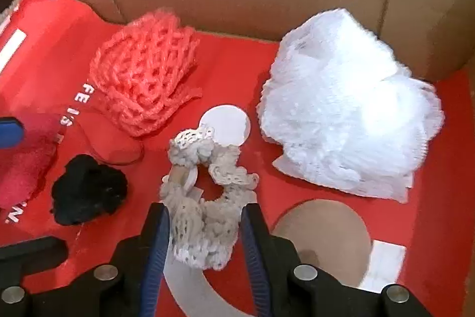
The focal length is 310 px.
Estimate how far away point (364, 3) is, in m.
0.15
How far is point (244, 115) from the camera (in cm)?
19.3
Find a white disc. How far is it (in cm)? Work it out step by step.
Pixel: (225, 126)
Edge pixels: (209, 109), (246, 139)
Size in pixels = sqrt((246 - 209)^2 + (139 - 109)^2) = 48 px
Actual size: about 3.1 cm
Depth = focal length * actual size / size in pixels = 310 * 3.1 / 48 = 20.0 cm
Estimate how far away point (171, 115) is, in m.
0.18
